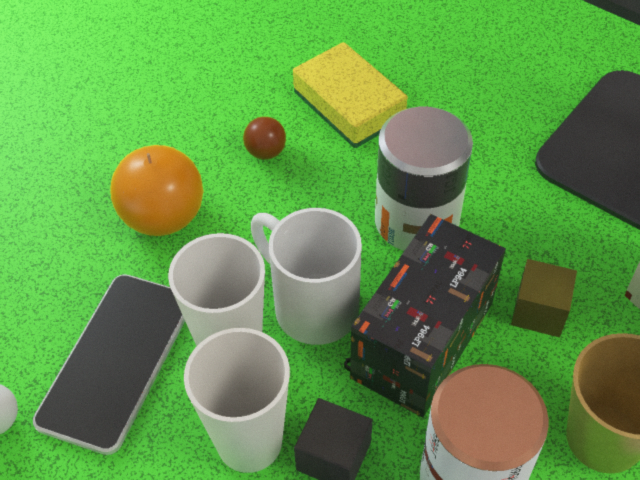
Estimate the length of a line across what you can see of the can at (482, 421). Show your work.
Actual size: about 7.4 cm
Edge pixels: (428, 421), (547, 421)
Size in pixels = 547 - 428 = 119 px
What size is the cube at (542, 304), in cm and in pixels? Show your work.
Actual size: about 5.5 cm
Edge pixels: (536, 331), (552, 265)
Size in pixels = sqrt((552 - 536)^2 + (331 - 265)^2) = 68 px
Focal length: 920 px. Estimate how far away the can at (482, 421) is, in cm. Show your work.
Distance = focal length * actual size / size in pixels = 920 * 7.4 / 119 = 57.2 cm
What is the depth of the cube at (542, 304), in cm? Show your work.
Distance = focal length * actual size / size in pixels = 920 * 5.5 / 68 = 74.4 cm
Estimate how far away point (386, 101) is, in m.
0.856
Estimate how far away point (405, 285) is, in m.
0.675
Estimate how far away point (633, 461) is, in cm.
64.5
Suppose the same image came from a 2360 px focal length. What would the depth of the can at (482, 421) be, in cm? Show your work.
Distance = focal length * actual size / size in pixels = 2360 * 7.4 / 119 = 146.8 cm
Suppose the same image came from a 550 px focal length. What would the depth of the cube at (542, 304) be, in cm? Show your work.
Distance = focal length * actual size / size in pixels = 550 * 5.5 / 68 = 44.5 cm
